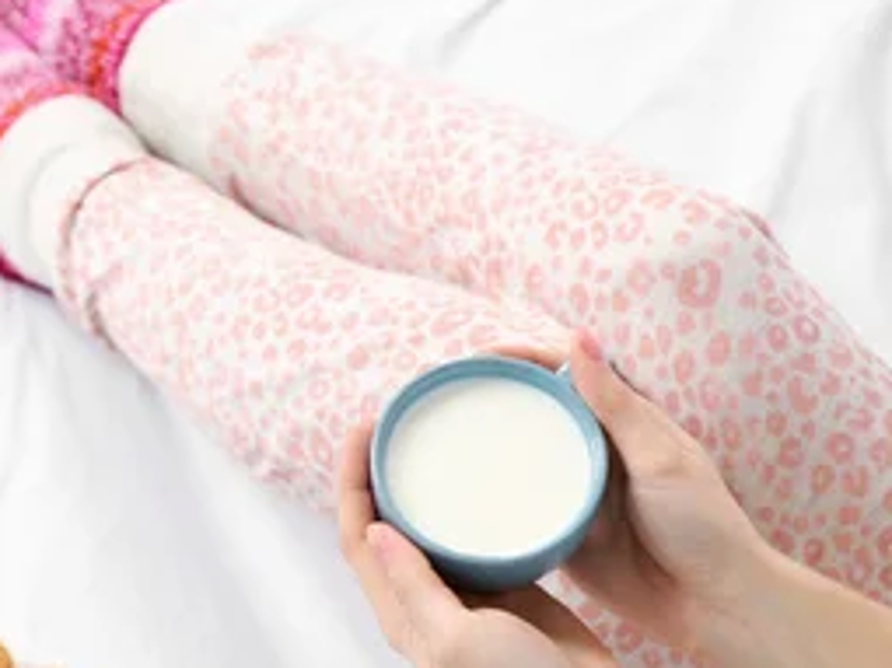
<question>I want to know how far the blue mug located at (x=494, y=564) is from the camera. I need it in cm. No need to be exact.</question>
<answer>Estimated at 107 cm.</answer>
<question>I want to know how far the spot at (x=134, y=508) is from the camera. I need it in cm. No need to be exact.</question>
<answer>Estimated at 140 cm.</answer>
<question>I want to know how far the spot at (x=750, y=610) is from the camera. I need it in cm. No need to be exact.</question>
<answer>Estimated at 109 cm.</answer>
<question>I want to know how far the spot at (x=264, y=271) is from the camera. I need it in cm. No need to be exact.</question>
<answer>Estimated at 136 cm.</answer>
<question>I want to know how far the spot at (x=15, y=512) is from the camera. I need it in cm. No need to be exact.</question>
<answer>Estimated at 140 cm.</answer>
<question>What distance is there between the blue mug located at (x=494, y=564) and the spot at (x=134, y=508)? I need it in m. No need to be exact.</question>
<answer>Approximately 0.36 m.</answer>
